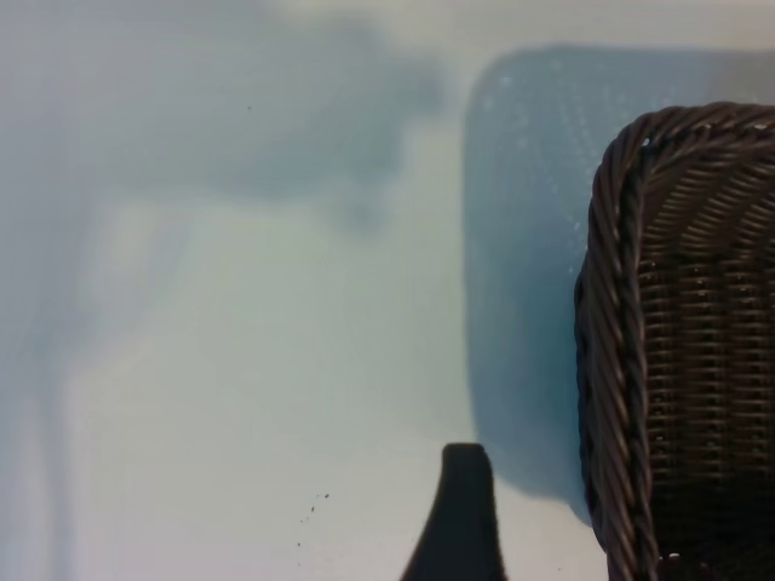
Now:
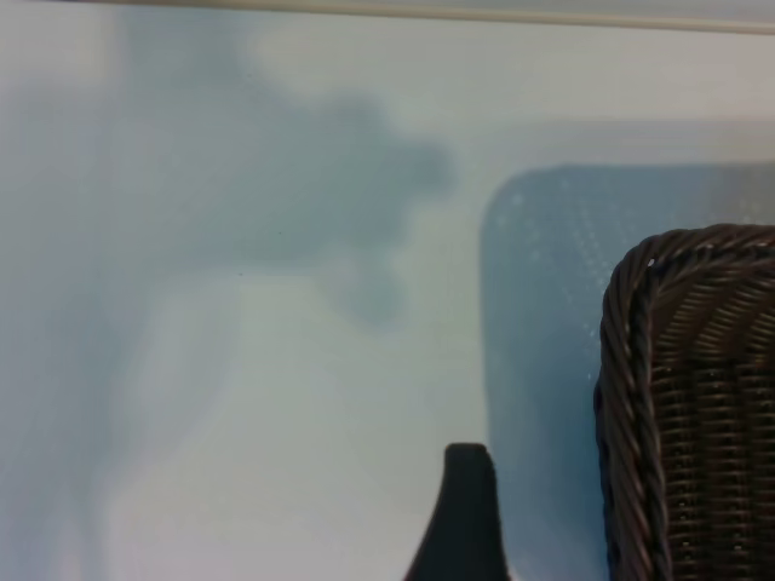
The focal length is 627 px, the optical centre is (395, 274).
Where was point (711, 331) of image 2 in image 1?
[699, 223]
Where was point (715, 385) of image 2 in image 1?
[699, 281]
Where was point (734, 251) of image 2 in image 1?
[733, 131]
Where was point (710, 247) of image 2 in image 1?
[708, 127]
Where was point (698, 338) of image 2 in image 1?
[685, 230]
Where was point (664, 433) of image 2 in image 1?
[646, 325]
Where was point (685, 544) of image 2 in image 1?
[659, 438]
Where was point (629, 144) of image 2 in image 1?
[625, 23]
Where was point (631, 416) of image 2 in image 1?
[616, 303]
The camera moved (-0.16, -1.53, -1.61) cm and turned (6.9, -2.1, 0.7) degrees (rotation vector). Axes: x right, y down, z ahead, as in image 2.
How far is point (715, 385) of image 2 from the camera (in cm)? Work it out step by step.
Match in image 1: (699, 281)
Lens distortion: small
Corrected for the turn = (699, 281) rotated by (-6.9, 2.1, -0.7) degrees = (731, 354)
Parallax in y = 354 - 385 = -31 px
Pixels from centre = 354 - 274 = 80 px
Depth = (focal length * move down - pixels from centre * move ahead) / parallax = (627 * (-1.53) - 80 * (-1.61)) / (-31) = (-959.31 - (-128.8)) / (-31) = -830.51 / (-31) = 26.8 cm
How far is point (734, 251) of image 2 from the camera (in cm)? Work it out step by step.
Match in image 1: (733, 131)
Lens distortion: small
Corrected for the turn = (733, 131) rotated by (-6.9, 2.1, -0.7) degrees = (755, 202)
Parallax in y = 202 - 251 = -49 px
Pixels from centre = 202 - 274 = -72 px
Depth = (focal length * move down - pixels from centre * move ahead) / parallax = (627 * (-1.53) - (-72) * (-1.61)) / (-49) = (-959.31 - 115.92) / (-49) = -1075.23 / (-49) = 21.9 cm
